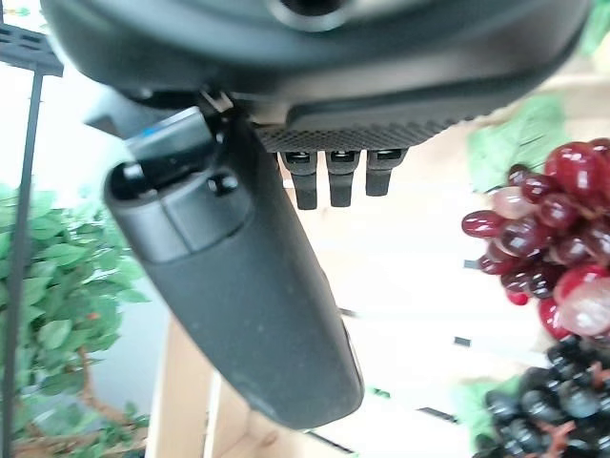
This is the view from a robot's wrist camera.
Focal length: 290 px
In this image, is pixel 388,340 over 20 inches away from the camera? True or false? Answer: false
Distance, pixel 478,378 to pixel 388,340? I need it in inches. Answer: 2.9 inches
Let me know the depth of pixel 532,301. I need it in inches. Answer: 8.6 inches
Need depth of pixel 505,74 from the camera. I need it in inches. Answer: 1.9 inches
